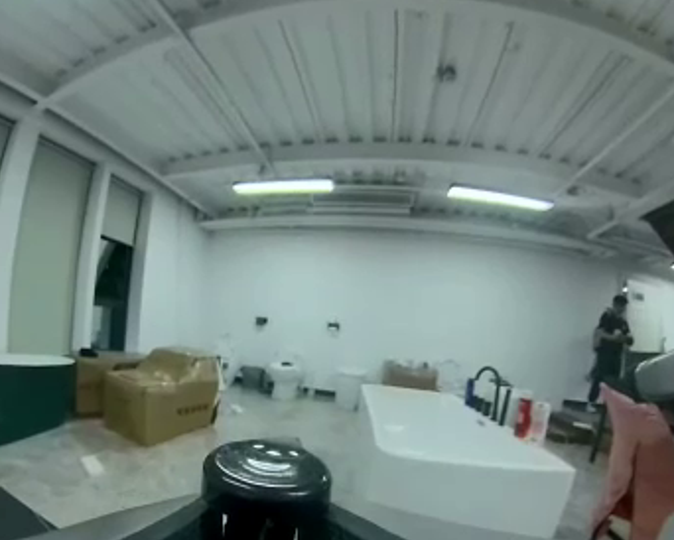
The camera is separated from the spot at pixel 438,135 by 2993mm.
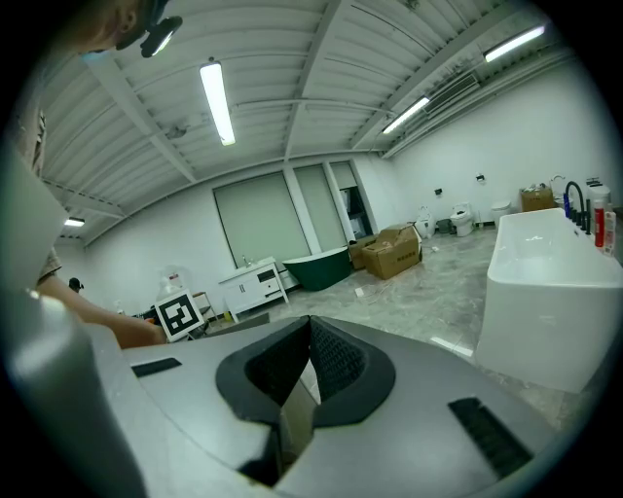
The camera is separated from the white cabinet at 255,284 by 2281mm.
